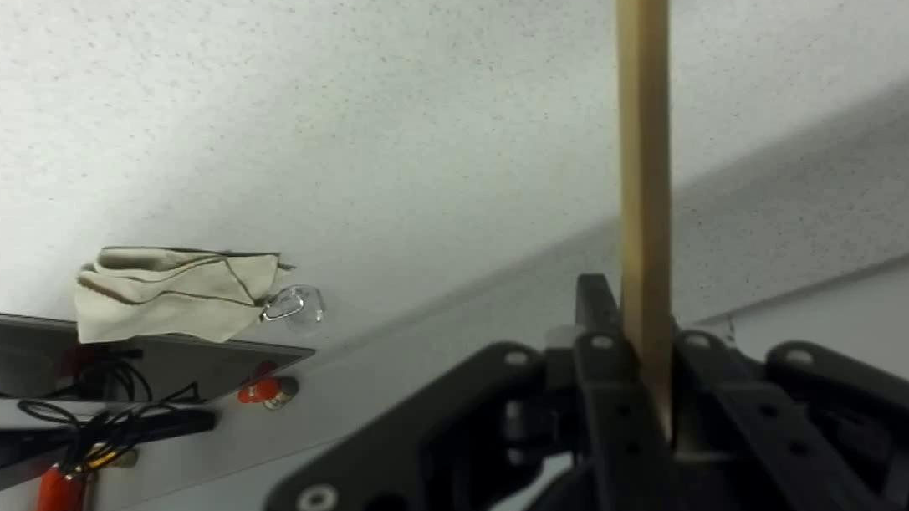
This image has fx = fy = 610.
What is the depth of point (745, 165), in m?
0.469
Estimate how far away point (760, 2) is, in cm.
32.4
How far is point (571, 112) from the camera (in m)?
0.389
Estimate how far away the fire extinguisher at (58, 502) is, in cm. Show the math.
True span ≈ 7.8 cm
Endpoints: (38, 499), (82, 507)
Apparent span = √((82 − 38)² + (507 − 499)²) = 45 px
Distance = focal length × true span / apparent span = 610 × 7.8 / 45 = 105.7 cm
